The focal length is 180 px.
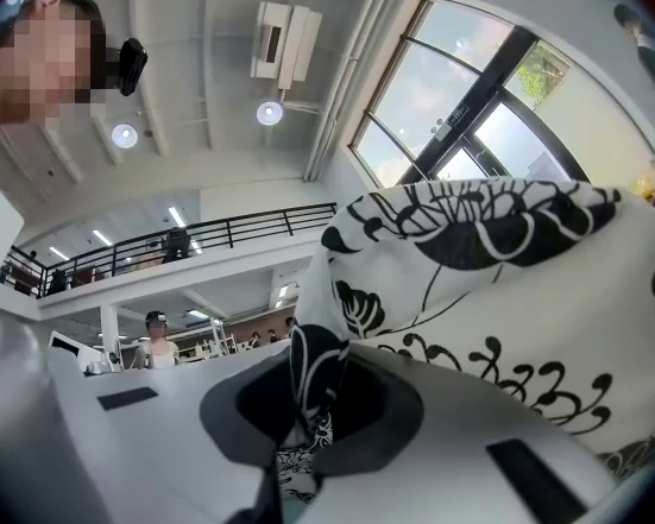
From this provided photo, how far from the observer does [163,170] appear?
3385 mm

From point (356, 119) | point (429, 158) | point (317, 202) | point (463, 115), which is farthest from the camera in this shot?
point (317, 202)

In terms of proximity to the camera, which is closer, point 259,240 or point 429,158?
point 429,158

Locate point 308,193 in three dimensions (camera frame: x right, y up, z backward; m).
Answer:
(-0.511, 1.861, -4.617)

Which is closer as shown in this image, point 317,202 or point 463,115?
point 463,115

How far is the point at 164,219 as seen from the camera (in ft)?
15.015

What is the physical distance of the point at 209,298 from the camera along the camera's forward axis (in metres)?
4.525

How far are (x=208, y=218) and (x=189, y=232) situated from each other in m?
0.530

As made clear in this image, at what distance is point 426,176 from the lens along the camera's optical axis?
8.112ft

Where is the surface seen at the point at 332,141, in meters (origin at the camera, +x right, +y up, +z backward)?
(0.132, 2.935, -3.866)

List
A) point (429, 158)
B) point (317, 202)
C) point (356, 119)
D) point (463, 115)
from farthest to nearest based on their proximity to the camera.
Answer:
point (317, 202) → point (356, 119) → point (429, 158) → point (463, 115)

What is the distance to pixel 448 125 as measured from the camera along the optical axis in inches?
72.10

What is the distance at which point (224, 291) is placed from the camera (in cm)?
437.4

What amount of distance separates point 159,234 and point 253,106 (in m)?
3.634

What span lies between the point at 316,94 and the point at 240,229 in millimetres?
3740

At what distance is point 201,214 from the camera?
3481mm

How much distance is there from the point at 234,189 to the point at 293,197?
4.945 feet

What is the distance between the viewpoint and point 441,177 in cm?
229.8

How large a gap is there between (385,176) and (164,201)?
6.021 m

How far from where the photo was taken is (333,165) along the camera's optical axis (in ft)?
13.790

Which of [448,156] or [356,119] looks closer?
[448,156]

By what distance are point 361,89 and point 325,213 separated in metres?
2.859

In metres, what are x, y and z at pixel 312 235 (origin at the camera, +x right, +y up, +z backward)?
(-0.317, 0.535, -3.636)
